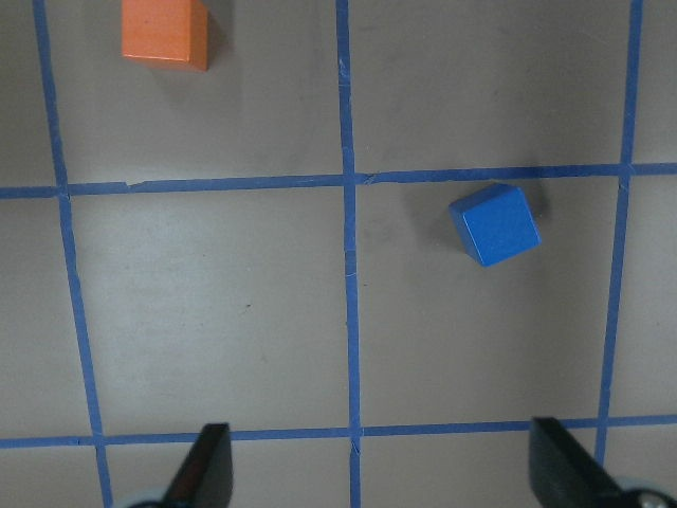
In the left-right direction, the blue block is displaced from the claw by 10cm to the right.
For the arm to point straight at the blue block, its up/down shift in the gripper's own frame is 6cm up.
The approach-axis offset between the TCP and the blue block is 22cm.
